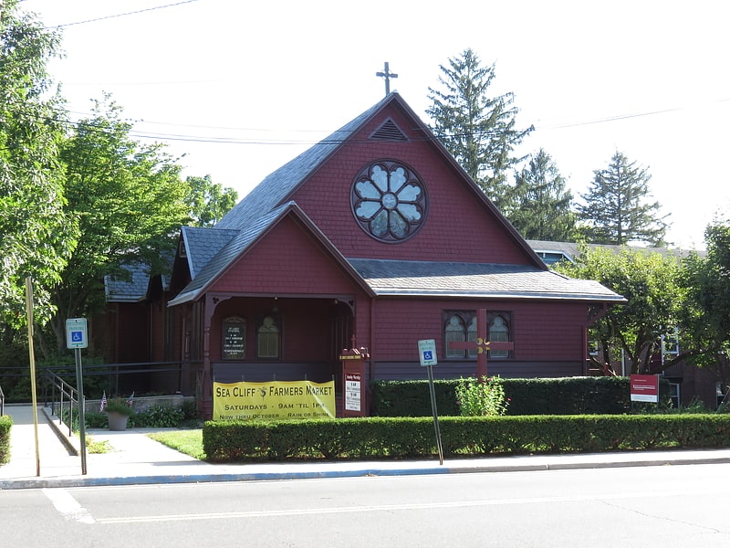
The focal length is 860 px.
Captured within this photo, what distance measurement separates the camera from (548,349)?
26.5 m

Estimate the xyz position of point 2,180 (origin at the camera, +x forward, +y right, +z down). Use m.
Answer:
(19.42, -8.24, -2.12)

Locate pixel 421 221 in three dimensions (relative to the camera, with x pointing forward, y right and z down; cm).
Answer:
(2794, 183, -171)

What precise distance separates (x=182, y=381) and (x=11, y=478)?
13247 millimetres

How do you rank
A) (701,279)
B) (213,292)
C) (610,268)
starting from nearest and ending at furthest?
(213,292) → (701,279) → (610,268)

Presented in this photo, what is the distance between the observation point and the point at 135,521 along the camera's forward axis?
9.21 m

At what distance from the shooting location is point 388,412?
74.0ft

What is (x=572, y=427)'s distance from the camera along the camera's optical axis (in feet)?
58.4

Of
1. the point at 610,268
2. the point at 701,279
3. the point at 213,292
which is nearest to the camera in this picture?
the point at 213,292

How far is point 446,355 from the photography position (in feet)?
83.8

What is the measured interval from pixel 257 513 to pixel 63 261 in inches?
532

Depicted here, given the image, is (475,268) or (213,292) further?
(475,268)

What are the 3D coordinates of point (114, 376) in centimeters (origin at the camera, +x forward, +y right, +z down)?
(3041, -891, 365)

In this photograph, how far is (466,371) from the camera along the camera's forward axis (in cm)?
2567

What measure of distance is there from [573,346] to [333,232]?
27.3ft

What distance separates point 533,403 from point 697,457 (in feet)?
22.8

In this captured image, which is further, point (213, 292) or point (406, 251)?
point (406, 251)

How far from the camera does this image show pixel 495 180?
61656mm

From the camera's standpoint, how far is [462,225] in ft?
93.1

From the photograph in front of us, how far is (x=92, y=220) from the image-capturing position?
28.8 m

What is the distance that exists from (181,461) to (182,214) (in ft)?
61.5

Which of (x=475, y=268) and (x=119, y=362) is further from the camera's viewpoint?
(x=119, y=362)

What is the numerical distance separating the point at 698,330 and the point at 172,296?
17790 millimetres
